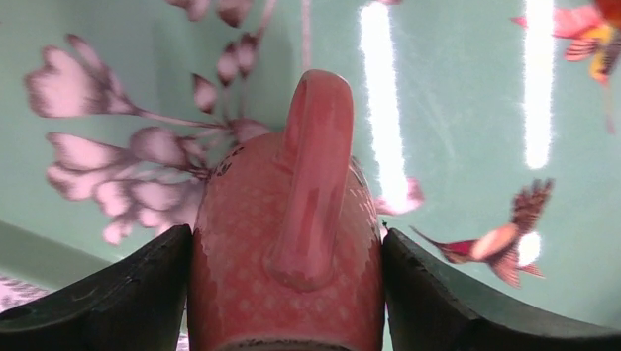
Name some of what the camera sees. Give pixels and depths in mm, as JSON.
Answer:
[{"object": "red-pink dotted mug", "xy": [291, 268], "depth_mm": 98}, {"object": "green flowered tray", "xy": [464, 90], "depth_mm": 172}]

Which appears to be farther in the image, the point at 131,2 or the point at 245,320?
the point at 131,2

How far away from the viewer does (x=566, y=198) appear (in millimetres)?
205

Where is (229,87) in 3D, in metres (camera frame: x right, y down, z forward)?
(-0.030, -0.032, 0.156)

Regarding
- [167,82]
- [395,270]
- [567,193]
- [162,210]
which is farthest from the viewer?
[567,193]

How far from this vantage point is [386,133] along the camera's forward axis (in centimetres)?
17.5

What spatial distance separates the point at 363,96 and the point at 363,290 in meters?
0.08

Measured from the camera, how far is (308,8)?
14.9cm

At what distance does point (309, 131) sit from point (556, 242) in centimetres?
17.1

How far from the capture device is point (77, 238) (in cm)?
17.4

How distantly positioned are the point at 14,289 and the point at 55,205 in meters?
0.05

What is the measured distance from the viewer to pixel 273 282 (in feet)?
0.33

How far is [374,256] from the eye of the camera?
0.12 m

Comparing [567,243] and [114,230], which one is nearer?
[114,230]

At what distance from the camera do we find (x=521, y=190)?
0.20 m

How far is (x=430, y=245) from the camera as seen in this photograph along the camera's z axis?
20.4 cm

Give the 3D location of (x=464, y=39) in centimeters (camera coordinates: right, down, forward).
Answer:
(5.7, -5.1, 16.3)

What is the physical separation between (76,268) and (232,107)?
97 millimetres
